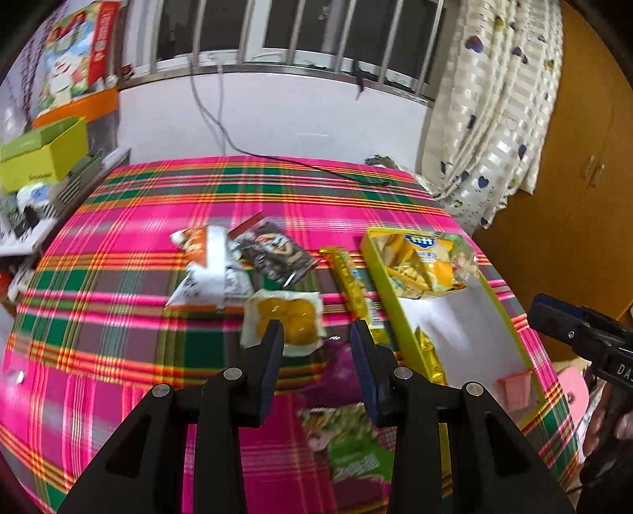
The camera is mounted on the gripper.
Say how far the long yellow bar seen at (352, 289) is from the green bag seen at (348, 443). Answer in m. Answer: They're about 0.148 m apart.
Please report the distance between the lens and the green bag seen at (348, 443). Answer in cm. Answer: Estimated at 11.8 cm.
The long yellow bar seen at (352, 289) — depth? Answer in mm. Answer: I'd estimate 238 mm.
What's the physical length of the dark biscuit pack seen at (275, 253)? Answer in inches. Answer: Probably 3.1 in.
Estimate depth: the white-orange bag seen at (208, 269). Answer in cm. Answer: About 19.8 cm.
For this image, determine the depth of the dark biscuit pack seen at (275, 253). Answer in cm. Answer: That's 23.9 cm.
